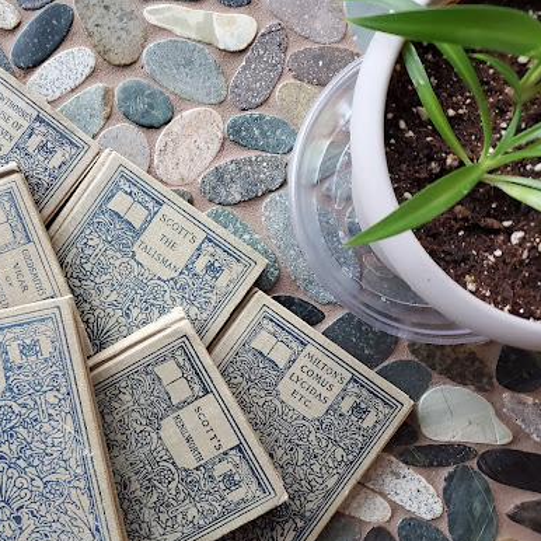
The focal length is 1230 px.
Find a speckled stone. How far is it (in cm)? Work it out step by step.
Position in the image: (290, 247)
Edges: (266, 199), (317, 302)
Size in the image = √((317 − 266)² + (302 − 199)²) = 115 px
Actual size ≈ 5.9 cm
Distance from the camera = focal length × actual size / size in the image = 1230 × 5.9 / 115 = 63.1 cm
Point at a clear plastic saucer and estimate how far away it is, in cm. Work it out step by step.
Position in the image: (338, 224)
Edges: (304, 121), (411, 339)
Size in the image = √((411 − 304)² + (339 − 121)²) = 243 px
Actual size ≈ 12.4 cm
Distance from the camera = focal length × actual size / size in the image = 1230 × 12.4 / 243 = 62.8 cm
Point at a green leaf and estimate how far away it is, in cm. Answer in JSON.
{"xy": [464, 27], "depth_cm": 45.5}
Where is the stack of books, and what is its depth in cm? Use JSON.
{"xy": [58, 362], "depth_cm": 59.4}
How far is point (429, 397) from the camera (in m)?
0.629
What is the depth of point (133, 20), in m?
0.639
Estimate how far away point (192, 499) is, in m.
0.609
